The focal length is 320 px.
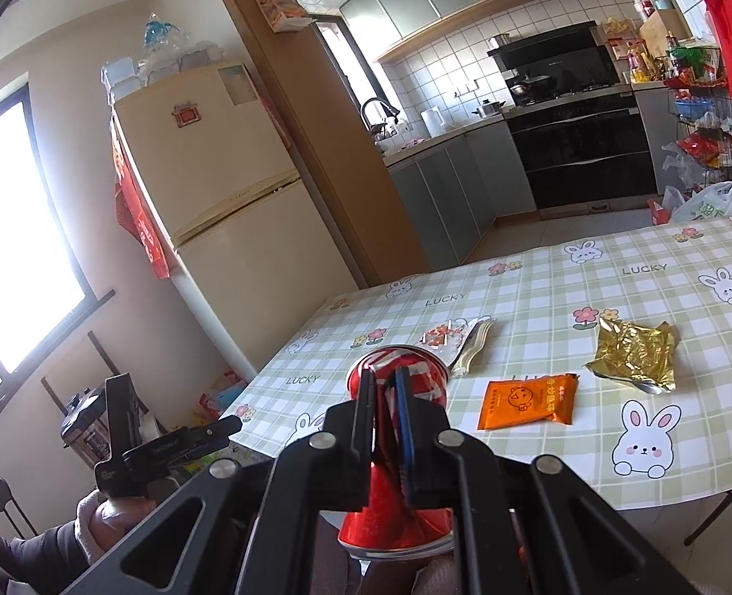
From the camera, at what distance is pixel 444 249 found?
1628 mm

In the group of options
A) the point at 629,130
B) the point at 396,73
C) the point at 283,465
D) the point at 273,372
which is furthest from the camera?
the point at 396,73

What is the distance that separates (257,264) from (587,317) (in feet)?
2.68

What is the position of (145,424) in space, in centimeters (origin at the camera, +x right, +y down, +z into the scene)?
(-88.3, 49.8, 96.5)

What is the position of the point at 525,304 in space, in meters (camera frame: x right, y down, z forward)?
(0.276, 0.012, 0.501)

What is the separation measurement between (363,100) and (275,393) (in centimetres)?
249.0

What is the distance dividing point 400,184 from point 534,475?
1453 millimetres

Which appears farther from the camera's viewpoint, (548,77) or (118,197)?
(548,77)

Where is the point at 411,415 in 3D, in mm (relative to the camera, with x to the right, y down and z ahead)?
(13, 35, 90)

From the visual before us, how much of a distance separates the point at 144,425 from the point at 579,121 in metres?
2.73

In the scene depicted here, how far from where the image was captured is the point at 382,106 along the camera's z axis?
2103 mm

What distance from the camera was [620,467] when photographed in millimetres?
196

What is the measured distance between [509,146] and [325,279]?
5.303ft

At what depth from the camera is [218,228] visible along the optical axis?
2.629 feet

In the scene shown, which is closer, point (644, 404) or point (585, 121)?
point (644, 404)

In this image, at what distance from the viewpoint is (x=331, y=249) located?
1061 mm

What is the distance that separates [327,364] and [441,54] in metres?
2.71

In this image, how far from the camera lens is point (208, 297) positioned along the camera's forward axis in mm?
789

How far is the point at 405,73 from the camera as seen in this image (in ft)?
7.73

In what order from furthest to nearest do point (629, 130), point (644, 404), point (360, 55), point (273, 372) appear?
point (360, 55) > point (629, 130) > point (273, 372) > point (644, 404)

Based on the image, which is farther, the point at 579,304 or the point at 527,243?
the point at 527,243

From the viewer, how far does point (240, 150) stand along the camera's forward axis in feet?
2.73

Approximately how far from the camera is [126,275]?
1.09 meters
